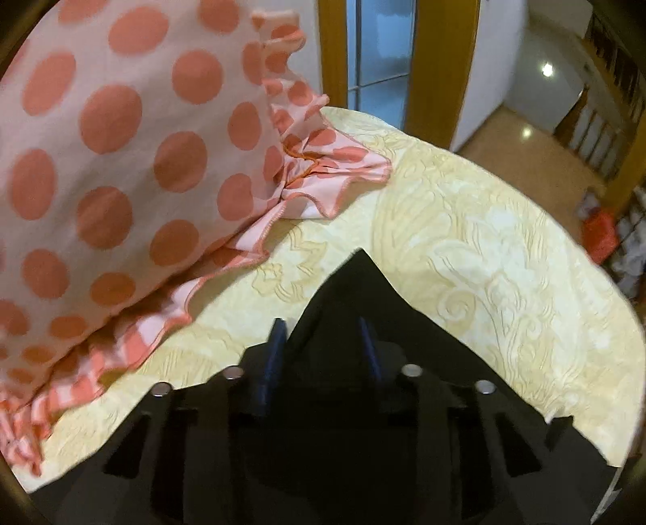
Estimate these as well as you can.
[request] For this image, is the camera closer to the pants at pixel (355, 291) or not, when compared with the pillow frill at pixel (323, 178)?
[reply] Yes
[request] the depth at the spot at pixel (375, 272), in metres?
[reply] I'd estimate 0.127 m.
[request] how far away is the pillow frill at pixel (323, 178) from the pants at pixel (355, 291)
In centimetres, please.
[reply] Just about 7.5 cm.
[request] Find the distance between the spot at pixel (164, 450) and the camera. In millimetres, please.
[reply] Roughly 41 mm.
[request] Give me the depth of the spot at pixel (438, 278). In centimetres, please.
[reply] That's 12.3 cm.
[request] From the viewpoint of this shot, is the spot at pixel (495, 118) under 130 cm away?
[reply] No
